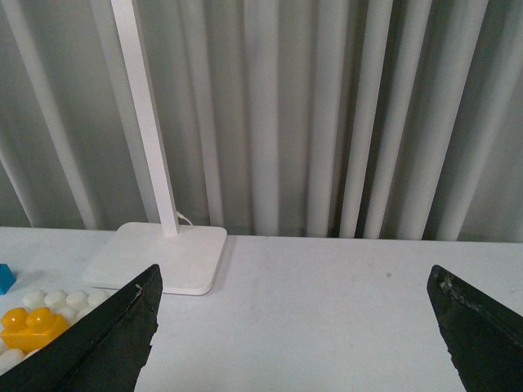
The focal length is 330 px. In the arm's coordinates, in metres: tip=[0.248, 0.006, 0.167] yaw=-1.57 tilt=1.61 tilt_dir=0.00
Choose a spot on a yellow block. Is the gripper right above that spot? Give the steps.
Yellow block: at (32, 325)
Going straight down, the gripper lands: below the image
Offset right in the image: about -0.286 m
Offset up in the image: about 0.190 m
Image right, in the arm's axes = (cos(yaw), sin(yaw)) = (cos(-1.57), sin(-1.57)) = (0.001, -1.000)
Image up, in the arm's axes = (-sin(yaw), cos(yaw)) = (1.000, 0.001)
Move = offset right * image right + offset up * image up = -0.286 * (0.001, -1.000) + 0.190 * (1.000, 0.001) = (0.190, 0.286) m
New position = tip + move = (0.248, 0.006) + (0.190, 0.286) = (0.438, 0.292) m
Distance to move = sqrt(0.190^2 + 0.286^2) = 0.343 m
Lined up (within 0.02 m)? 0.343 >= 0.02, so no
